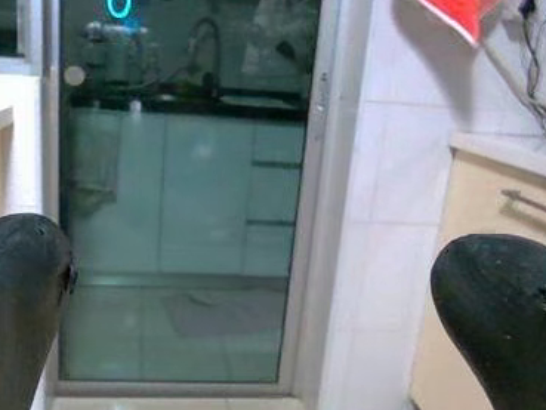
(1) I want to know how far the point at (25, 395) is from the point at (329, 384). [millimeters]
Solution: approximately 1227 mm
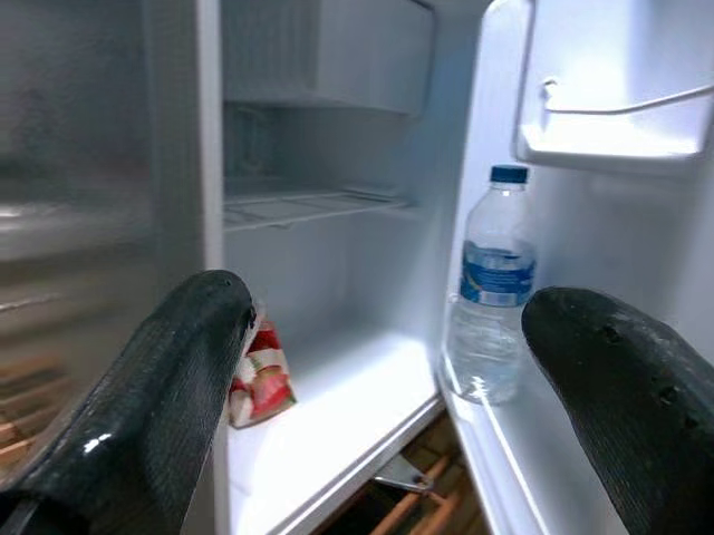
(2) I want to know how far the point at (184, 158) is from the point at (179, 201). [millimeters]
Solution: approximately 19 mm
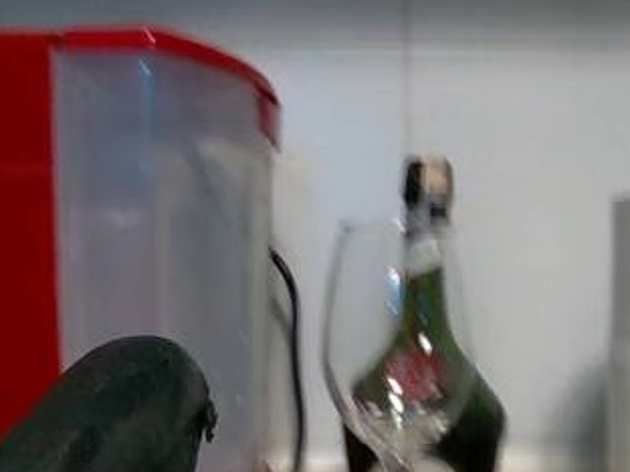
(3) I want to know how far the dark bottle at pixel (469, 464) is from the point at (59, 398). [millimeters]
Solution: approximately 391 mm
